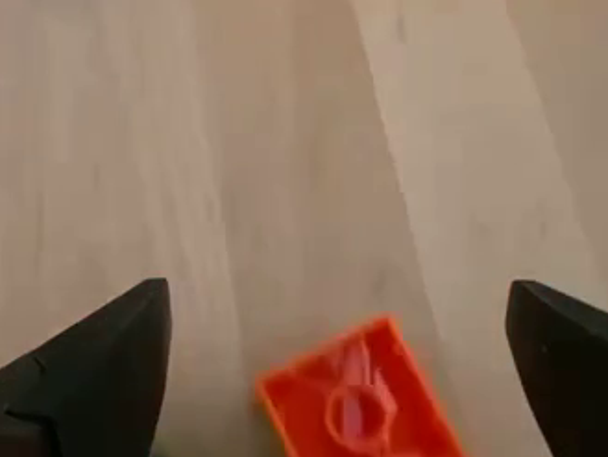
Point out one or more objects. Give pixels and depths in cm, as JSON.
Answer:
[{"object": "small orange brick", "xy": [376, 450], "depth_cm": 11.4}]

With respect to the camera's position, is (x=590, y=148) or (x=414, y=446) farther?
(x=590, y=148)

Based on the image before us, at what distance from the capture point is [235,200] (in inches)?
6.12

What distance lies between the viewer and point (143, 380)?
90mm

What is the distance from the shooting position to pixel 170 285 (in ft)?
0.484

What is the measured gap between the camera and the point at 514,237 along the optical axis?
157mm

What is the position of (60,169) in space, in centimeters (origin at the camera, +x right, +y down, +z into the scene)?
(-6.4, -1.6, 15.6)

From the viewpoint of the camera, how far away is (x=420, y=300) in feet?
0.492

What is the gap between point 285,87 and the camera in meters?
0.167

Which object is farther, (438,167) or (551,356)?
(438,167)

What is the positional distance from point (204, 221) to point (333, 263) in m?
0.035

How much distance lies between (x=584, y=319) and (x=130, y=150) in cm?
11.7

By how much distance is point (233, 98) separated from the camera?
0.165 meters

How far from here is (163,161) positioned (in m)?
0.158

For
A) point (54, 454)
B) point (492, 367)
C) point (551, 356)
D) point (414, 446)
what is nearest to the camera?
point (54, 454)

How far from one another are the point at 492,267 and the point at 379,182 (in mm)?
36

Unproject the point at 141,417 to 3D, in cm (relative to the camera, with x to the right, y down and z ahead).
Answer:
(-2.4, 2.8, 9.0)

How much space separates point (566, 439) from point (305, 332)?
2.65 inches
